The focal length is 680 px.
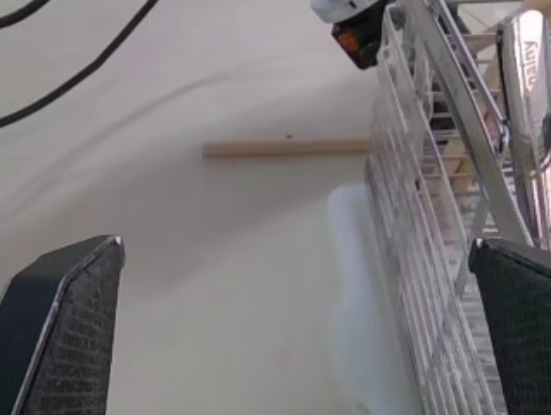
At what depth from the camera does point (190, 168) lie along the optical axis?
376 millimetres

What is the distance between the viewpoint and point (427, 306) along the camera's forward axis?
0.862 ft

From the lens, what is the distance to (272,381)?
285mm

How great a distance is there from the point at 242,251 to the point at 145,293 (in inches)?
2.03

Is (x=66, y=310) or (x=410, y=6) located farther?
(x=410, y=6)

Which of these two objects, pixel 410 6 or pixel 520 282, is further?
pixel 410 6

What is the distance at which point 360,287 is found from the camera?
1.053 feet

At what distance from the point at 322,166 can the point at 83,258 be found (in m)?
0.300

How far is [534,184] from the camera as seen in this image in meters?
0.180

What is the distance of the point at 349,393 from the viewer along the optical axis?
0.926 feet

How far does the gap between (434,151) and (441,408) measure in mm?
91

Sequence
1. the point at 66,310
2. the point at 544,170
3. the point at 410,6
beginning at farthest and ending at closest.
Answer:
the point at 410,6 → the point at 544,170 → the point at 66,310

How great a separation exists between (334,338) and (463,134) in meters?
0.132

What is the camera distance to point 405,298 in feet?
0.959

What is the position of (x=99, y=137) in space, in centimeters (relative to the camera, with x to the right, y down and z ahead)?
(-10.3, -4.1, 39.3)

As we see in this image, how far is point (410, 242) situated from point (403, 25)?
0.284ft

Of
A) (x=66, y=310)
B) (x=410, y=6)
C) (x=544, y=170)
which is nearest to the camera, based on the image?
(x=66, y=310)

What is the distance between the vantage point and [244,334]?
30.1cm

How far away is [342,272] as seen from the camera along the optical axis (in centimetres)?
32.7

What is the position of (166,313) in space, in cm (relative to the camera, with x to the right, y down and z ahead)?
(-4.9, 4.8, 30.8)

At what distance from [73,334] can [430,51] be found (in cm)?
19.1

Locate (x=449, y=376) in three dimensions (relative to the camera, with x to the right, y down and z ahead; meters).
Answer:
(0.058, 0.057, 0.238)
